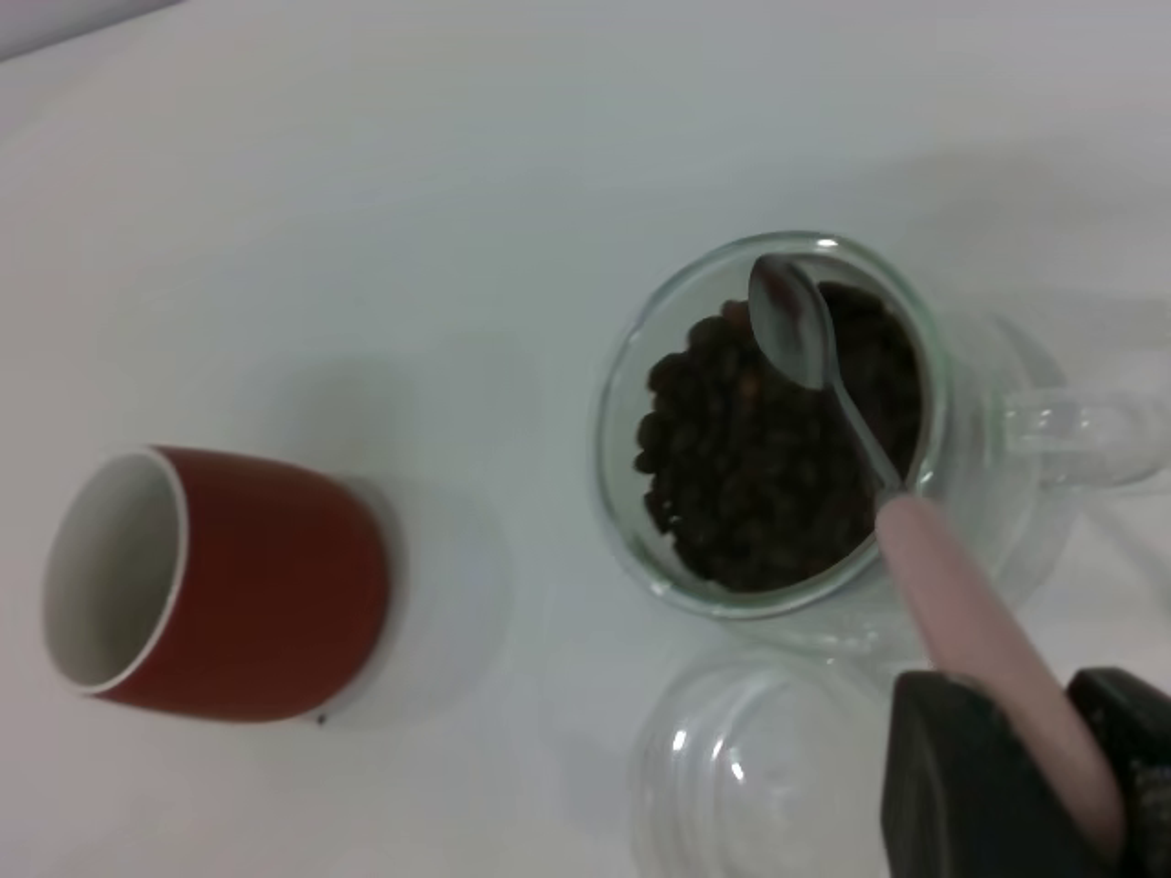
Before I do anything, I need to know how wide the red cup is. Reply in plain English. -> In reality, the red cup is 112 mm wide.
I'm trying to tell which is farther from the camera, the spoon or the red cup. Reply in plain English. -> Checking the spoon against the red cup, the farther from the camera turns out to be the red cup.
